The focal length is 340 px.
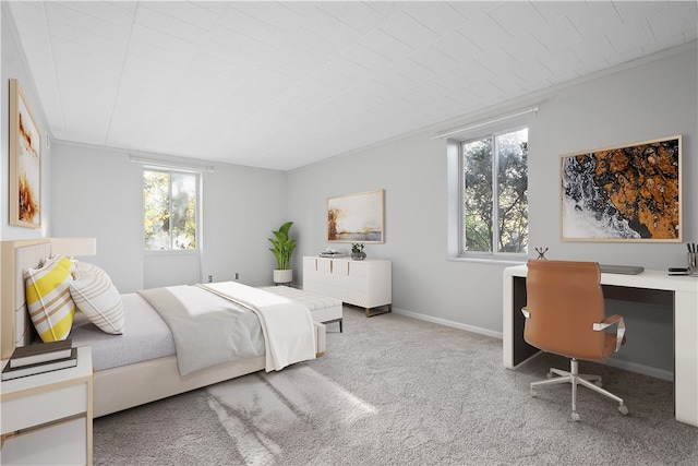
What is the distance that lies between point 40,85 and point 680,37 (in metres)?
5.31

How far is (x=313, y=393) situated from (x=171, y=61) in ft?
9.21

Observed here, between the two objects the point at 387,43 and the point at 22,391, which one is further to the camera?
the point at 387,43

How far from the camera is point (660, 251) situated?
2699mm

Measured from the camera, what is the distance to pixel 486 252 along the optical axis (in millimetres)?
4188

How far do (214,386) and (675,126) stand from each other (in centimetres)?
407

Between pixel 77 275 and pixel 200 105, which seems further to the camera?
pixel 200 105

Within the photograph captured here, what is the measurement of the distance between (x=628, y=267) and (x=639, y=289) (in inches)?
10.8

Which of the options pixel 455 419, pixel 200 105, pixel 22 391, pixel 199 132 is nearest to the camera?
pixel 22 391

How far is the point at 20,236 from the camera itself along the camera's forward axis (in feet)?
8.39

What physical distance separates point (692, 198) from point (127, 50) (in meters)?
4.39

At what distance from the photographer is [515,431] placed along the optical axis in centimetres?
201

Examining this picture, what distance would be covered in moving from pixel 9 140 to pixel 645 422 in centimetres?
440

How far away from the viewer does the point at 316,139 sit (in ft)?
16.3

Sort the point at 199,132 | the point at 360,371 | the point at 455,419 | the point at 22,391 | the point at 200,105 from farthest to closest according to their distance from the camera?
1. the point at 199,132
2. the point at 200,105
3. the point at 360,371
4. the point at 455,419
5. the point at 22,391

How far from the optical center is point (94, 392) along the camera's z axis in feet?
6.68

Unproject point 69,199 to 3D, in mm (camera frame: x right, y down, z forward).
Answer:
(-4137, -500, 5027)

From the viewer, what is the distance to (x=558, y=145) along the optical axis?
10.7ft

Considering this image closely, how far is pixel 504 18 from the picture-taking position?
2236mm

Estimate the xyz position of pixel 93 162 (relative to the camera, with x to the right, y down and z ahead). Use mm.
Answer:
(-3932, -1090, 5227)

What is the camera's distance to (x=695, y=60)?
8.38 feet

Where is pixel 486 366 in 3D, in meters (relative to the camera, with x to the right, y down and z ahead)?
(1.21, 1.17, 2.98)

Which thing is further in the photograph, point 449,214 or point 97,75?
point 449,214
